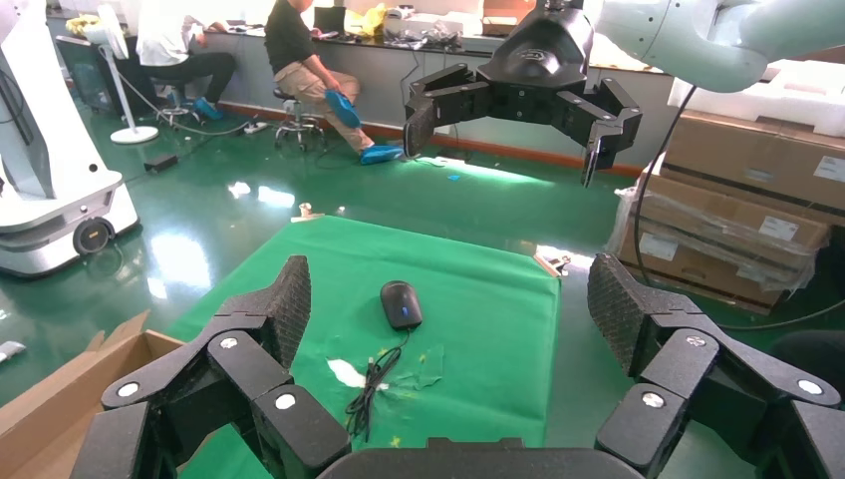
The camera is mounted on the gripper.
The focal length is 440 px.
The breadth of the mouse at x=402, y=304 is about 2.5 in.
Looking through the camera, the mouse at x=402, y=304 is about 29.5 in away.
